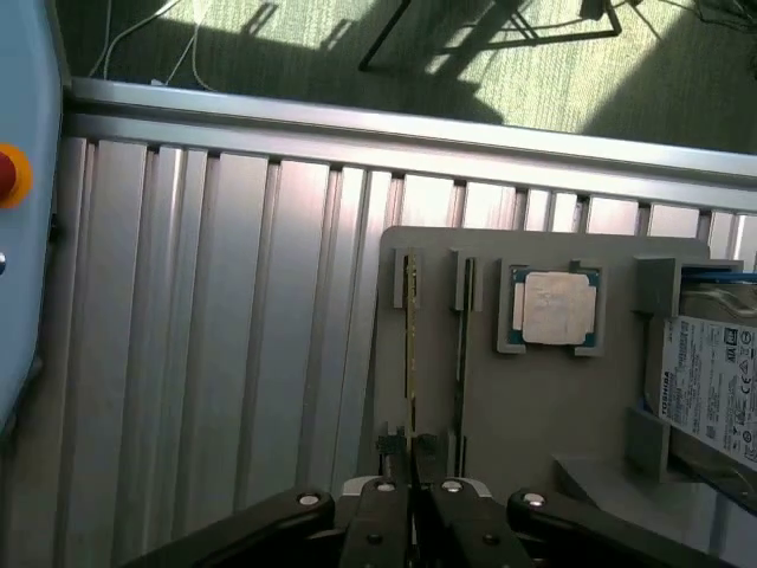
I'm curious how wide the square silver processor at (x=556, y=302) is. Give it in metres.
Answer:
roughly 0.049 m
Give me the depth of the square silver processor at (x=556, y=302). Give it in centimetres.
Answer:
roughly 27.9 cm
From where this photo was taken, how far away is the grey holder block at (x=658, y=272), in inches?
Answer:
roughly 10.6 in
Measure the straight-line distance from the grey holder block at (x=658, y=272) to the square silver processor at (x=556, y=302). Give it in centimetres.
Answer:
roughly 5.9 cm
